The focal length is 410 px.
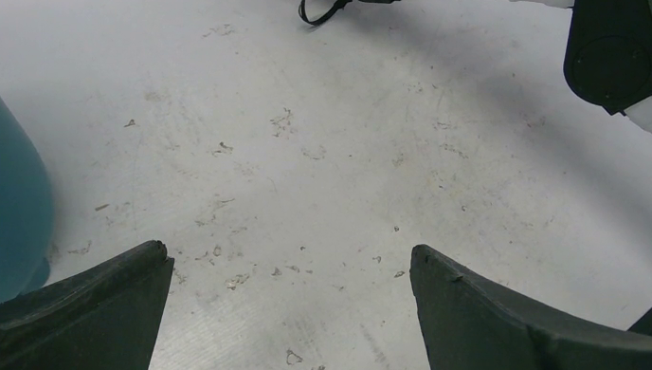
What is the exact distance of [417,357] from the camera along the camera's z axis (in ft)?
1.140

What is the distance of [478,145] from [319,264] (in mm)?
228

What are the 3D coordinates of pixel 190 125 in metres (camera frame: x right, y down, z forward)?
(-0.138, -0.060, 0.411)

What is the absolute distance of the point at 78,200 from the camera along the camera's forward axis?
1.164 ft

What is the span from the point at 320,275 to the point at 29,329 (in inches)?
11.97

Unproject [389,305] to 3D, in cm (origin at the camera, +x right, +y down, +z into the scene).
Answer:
(5.6, 10.7, 36.3)

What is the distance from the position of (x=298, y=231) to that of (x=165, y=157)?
0.149 meters

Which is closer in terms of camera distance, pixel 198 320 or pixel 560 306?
pixel 198 320

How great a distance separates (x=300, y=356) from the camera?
0.330 m

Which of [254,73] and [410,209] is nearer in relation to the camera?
[410,209]

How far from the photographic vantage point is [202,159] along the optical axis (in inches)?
15.59

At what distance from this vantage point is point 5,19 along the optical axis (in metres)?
0.430

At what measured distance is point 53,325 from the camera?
0.251 feet

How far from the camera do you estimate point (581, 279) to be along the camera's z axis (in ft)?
1.350

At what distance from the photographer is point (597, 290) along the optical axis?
0.409 metres

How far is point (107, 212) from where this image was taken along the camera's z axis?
355 millimetres

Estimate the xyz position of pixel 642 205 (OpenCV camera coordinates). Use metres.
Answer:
(0.348, 0.023, 0.468)

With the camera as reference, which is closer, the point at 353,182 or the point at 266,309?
the point at 266,309

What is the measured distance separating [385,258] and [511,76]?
11.83 inches

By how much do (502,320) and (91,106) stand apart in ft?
1.416

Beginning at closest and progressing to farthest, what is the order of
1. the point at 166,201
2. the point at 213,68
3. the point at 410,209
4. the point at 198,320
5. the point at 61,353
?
1. the point at 61,353
2. the point at 198,320
3. the point at 166,201
4. the point at 410,209
5. the point at 213,68

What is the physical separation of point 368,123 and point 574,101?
27.1 centimetres

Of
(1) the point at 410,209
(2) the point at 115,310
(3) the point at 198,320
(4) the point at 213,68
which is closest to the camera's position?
(2) the point at 115,310
